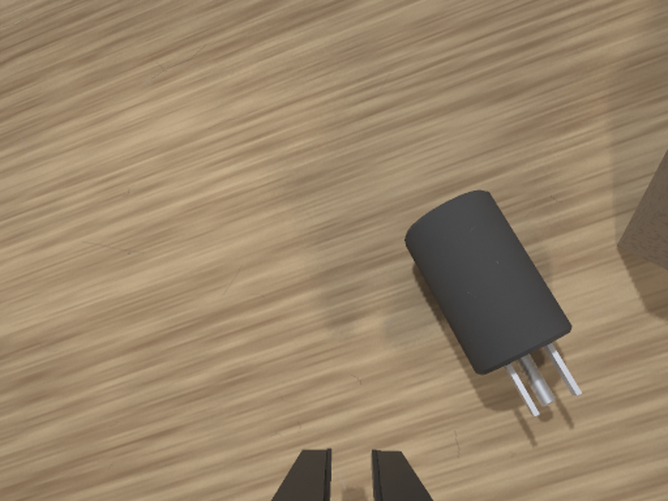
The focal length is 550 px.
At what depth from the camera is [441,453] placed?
6.96 inches

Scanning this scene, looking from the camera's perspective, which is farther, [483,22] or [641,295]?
[483,22]

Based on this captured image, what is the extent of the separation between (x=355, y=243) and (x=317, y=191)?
2.5 cm

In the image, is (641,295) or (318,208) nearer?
(641,295)

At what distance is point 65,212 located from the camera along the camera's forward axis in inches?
8.80

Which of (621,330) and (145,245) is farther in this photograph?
(145,245)

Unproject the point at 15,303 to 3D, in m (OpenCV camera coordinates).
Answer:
(-0.128, 0.021, 0.219)

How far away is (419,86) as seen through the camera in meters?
0.206

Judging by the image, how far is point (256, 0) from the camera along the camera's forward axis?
0.229 metres

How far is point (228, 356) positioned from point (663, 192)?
5.84 inches

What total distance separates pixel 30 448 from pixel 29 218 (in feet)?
0.298

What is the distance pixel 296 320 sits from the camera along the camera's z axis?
0.195 meters

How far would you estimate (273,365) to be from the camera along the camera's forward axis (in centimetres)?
19.3

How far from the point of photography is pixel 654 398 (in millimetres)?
169

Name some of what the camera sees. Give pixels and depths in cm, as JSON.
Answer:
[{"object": "plug", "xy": [489, 291], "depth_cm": 14.9}]

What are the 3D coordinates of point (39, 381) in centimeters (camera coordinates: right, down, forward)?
(-11.3, 5.0, 20.9)

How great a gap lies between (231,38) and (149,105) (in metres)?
0.044

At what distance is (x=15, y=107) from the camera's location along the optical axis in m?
0.240
